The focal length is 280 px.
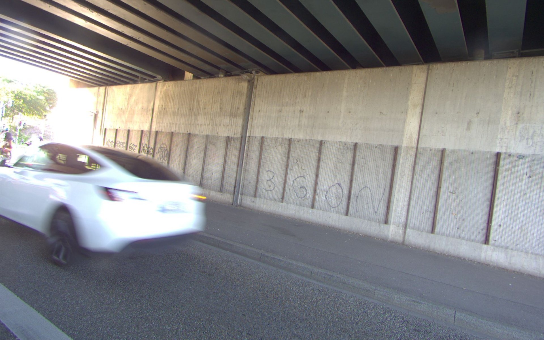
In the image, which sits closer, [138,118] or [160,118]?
[160,118]

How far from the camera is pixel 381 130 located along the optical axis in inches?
298

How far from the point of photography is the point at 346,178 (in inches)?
314

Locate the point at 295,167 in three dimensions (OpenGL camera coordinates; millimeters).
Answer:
(685, 307, -8812)

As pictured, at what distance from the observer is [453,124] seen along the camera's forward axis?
6714 mm

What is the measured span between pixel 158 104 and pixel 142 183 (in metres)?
10.3

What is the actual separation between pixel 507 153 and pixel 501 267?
94.7 inches

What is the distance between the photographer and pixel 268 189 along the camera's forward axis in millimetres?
9284

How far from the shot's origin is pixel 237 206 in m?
9.77

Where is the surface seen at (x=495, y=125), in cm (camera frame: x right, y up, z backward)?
(501, 112, -629)

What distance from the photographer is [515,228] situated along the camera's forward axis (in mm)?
6039

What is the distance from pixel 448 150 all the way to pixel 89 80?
1820 centimetres

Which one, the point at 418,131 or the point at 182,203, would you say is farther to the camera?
the point at 418,131

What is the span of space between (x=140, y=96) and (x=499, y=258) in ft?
47.1

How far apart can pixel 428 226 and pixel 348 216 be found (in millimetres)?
1966

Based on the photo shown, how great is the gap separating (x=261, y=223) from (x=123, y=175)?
446cm

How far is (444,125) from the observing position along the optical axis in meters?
6.82

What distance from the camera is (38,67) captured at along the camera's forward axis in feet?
50.1

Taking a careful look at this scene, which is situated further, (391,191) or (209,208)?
(391,191)

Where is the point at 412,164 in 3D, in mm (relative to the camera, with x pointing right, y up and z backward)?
(3549, 315, -7150)

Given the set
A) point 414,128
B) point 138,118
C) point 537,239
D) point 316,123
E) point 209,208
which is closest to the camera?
point 209,208

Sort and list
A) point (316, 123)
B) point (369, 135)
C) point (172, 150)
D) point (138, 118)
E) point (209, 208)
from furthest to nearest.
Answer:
point (138, 118) → point (172, 150) → point (316, 123) → point (369, 135) → point (209, 208)

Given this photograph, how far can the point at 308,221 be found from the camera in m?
8.47
